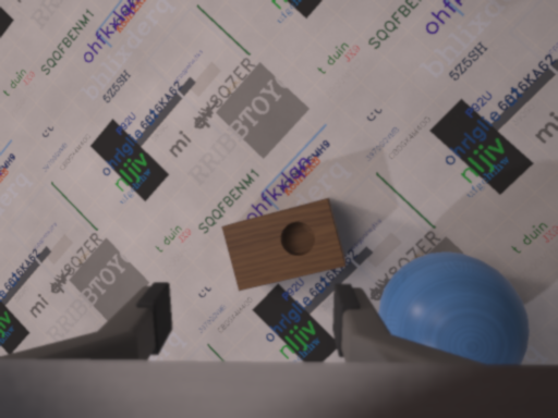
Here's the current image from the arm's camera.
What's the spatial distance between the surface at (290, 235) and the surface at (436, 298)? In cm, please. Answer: 9.0
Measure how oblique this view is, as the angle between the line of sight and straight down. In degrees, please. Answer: 9
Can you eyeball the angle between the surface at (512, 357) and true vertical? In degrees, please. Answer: 53
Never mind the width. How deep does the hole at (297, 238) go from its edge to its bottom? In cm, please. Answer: 1.2
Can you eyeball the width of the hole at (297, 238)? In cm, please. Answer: 2.0
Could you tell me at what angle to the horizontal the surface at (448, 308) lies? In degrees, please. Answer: 30
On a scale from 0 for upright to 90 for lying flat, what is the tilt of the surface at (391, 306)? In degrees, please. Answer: 22
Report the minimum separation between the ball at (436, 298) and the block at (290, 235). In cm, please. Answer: 2.5
